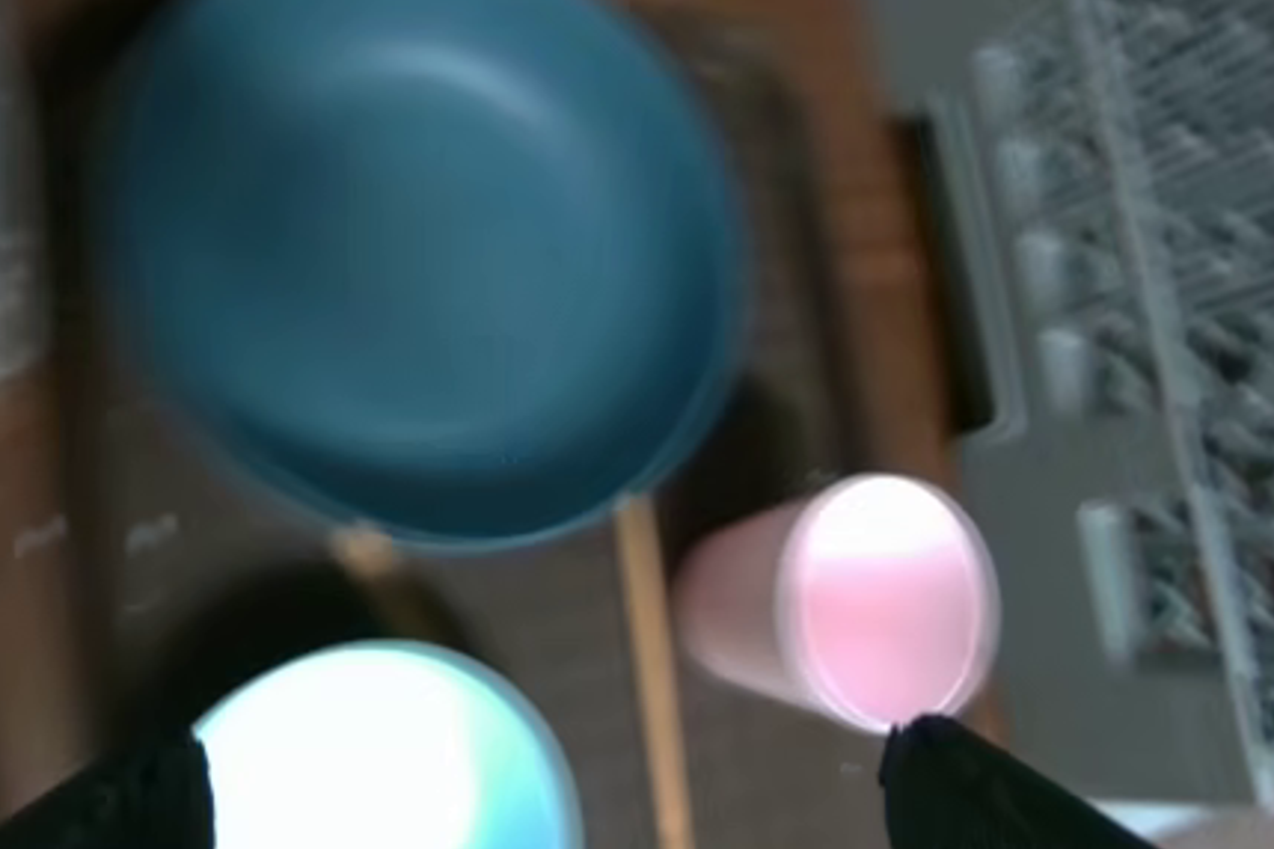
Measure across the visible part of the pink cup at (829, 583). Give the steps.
Real size ~ 7.0 cm
Opposite edges: (805, 498), (873, 732)
Size in pixels = sqrt((873 - 805)**2 + (732 - 498)**2) = 244 px
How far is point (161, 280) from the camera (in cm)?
28.5
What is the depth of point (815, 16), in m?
0.44
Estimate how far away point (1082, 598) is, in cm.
36.6
